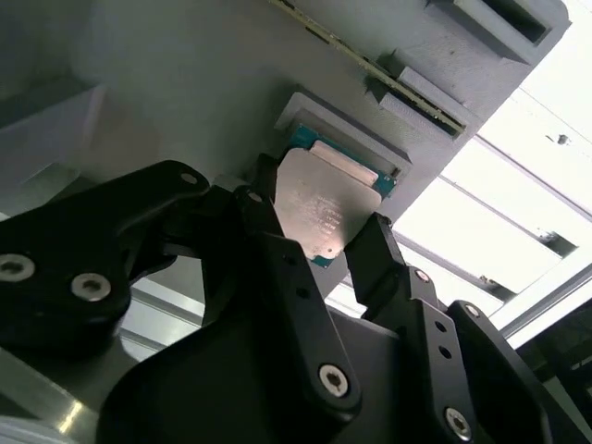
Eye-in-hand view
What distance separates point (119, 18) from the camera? 13.6cm
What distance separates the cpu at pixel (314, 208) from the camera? 14.8cm
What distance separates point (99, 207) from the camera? 8.1cm
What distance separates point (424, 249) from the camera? 19.6cm
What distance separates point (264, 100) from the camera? 15.1cm
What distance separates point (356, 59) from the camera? 12.9cm
